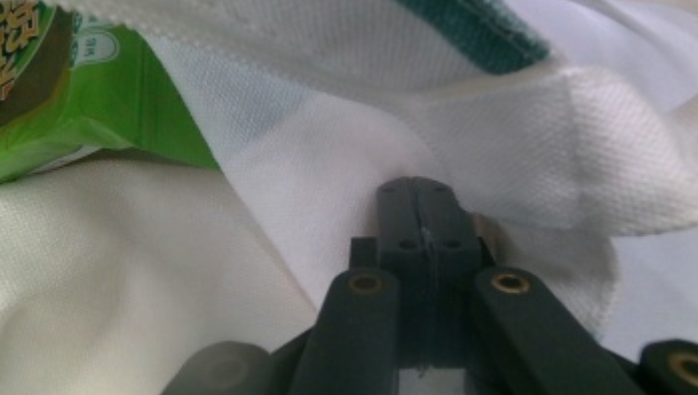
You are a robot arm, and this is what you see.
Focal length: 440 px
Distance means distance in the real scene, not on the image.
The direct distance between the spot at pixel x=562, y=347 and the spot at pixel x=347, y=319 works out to 0.028 m.
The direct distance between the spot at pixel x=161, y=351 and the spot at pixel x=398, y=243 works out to 0.094 m.
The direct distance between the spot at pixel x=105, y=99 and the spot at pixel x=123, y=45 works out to 0.014 m.
